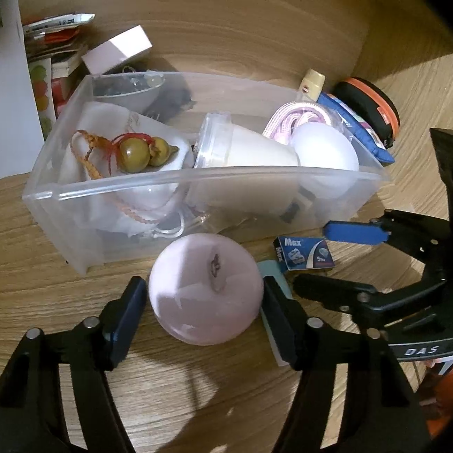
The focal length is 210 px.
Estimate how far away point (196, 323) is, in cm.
9.1
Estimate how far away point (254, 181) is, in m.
0.098
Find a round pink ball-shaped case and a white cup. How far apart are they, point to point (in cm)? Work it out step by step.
Round pink ball-shaped case: at (205, 287), depth ~ 9.5 cm
White cup: at (247, 153), depth ~ 11.7 cm
Difference in the image plane ~ 7.4 cm
Depth difference = 11.7 - 9.5 = 2.2 cm
Distance = sqrt(difference in the image plane**2 + depth difference**2) = sqrt(7.4**2 + 2.2**2) = 7.7 cm
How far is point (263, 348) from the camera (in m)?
0.115
